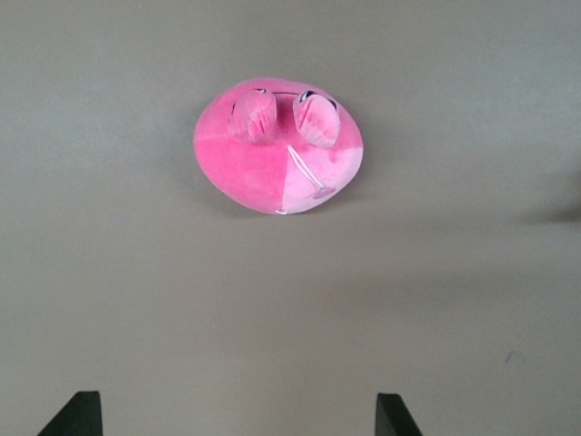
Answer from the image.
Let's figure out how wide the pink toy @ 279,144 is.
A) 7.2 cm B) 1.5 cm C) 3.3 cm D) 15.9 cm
D) 15.9 cm
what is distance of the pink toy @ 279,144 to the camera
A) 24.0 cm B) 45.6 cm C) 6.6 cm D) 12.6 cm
B) 45.6 cm
